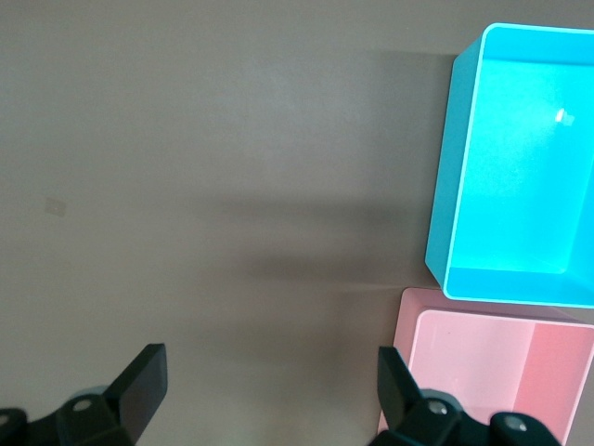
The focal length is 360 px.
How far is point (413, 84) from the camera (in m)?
0.490
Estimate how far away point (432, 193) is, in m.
0.523
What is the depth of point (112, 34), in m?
0.478
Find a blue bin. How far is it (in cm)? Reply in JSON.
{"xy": [512, 231], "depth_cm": 53.3}
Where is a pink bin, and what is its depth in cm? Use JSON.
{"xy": [518, 358], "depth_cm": 57.9}
